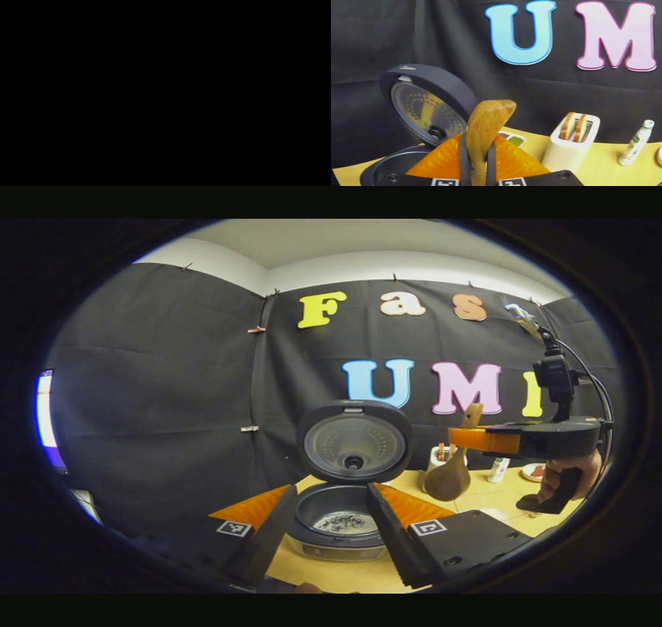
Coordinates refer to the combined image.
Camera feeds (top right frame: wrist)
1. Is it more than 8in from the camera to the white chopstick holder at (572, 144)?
Yes.
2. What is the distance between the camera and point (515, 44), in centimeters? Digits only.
73.5
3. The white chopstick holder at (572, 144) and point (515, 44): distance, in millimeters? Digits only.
535
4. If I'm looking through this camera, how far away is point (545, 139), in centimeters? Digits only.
71.2
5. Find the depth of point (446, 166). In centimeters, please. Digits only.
9.1
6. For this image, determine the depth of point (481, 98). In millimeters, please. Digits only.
867
